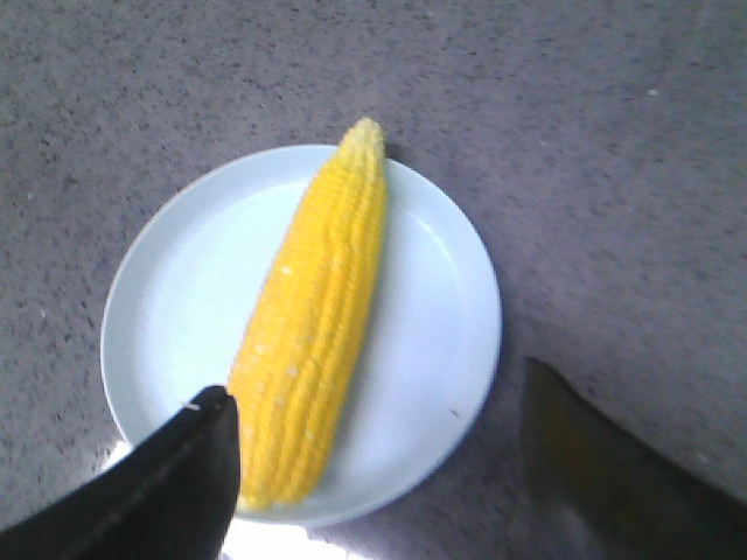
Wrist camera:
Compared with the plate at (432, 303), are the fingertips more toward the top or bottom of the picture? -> bottom
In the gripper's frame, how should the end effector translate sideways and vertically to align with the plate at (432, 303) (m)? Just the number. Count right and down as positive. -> (0.026, 0.044)
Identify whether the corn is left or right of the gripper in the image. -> left
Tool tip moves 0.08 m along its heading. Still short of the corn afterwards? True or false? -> true
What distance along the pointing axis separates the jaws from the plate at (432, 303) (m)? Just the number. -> 0.156
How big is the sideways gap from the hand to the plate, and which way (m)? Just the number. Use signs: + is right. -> 0.026
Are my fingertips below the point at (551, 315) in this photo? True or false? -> true
